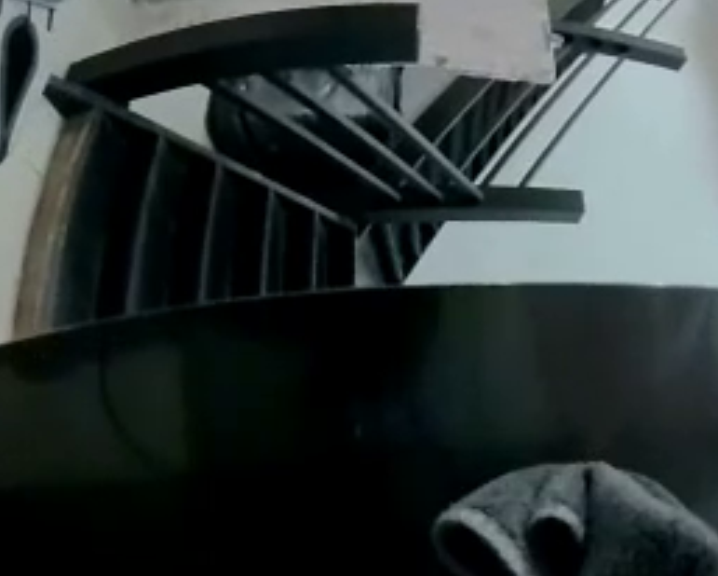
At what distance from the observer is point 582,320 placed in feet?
0.44

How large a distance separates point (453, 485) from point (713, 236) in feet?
14.15

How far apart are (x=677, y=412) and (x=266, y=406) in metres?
0.14

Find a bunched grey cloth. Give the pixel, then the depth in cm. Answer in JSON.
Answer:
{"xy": [582, 535], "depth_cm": 7.5}

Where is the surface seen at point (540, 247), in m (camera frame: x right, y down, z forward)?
(1.425, -0.387, 3.311)

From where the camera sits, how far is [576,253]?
10.599ft

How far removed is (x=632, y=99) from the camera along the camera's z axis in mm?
3601

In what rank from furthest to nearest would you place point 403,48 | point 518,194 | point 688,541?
point 518,194 → point 403,48 → point 688,541

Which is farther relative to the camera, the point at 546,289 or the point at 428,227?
the point at 428,227

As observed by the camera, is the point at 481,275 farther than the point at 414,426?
Yes

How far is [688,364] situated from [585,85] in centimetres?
355.3

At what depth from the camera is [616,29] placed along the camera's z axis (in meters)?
2.63

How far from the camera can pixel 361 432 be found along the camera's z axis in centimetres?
13.5

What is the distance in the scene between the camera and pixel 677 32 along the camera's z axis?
3873 mm

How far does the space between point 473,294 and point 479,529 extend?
0.08m

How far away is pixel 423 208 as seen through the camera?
2359 millimetres

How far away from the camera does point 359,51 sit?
1436mm

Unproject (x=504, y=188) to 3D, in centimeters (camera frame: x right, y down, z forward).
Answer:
(74.7, -57.1, 229.2)
